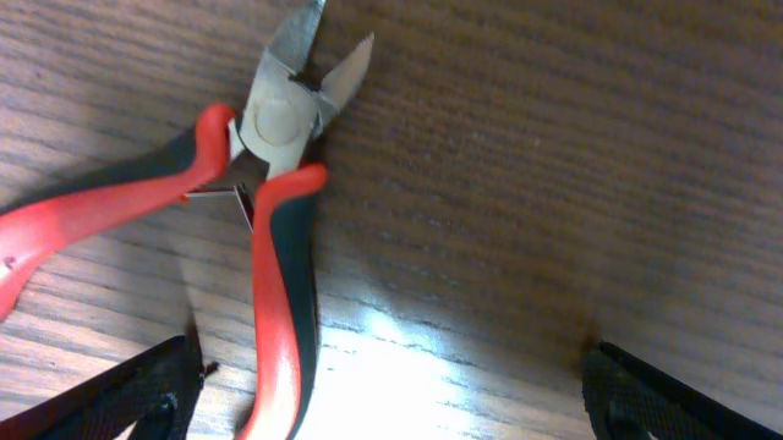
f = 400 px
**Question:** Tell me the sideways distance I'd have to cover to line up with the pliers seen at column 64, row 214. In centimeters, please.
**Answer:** left: 6.6cm

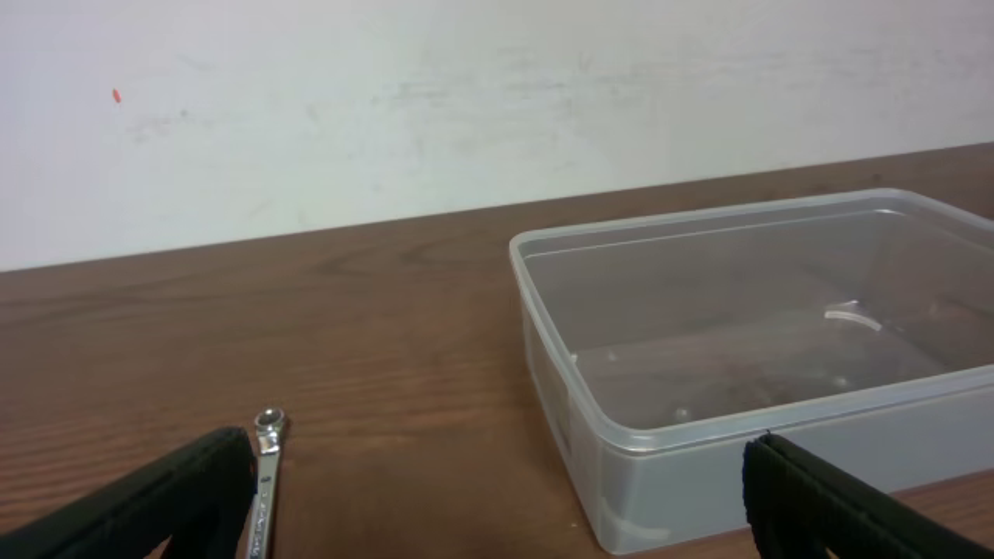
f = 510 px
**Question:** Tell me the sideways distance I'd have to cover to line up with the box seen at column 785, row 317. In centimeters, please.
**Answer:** right: 23.3cm

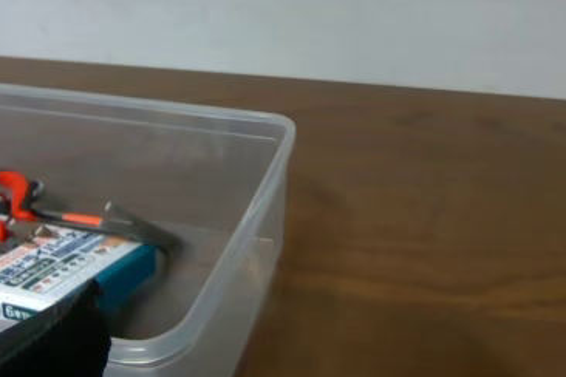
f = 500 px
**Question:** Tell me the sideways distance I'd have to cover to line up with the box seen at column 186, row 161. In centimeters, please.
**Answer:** left: 10.8cm

